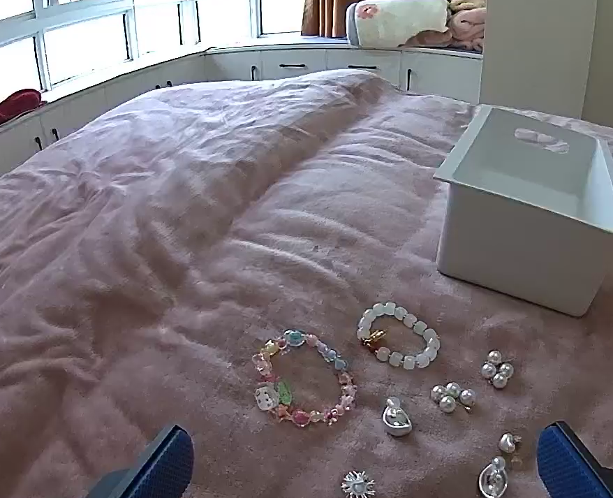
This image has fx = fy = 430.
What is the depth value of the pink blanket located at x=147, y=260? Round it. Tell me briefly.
Its depth is about 0.39 metres.

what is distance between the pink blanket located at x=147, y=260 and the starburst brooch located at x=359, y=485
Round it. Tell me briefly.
It comes to 0.28 metres.

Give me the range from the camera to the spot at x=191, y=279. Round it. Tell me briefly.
It's about 0.38 metres away.

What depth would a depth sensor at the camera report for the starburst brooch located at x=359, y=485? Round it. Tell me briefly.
Around 0.23 metres.

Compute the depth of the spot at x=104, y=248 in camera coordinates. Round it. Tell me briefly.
0.41 metres from the camera.

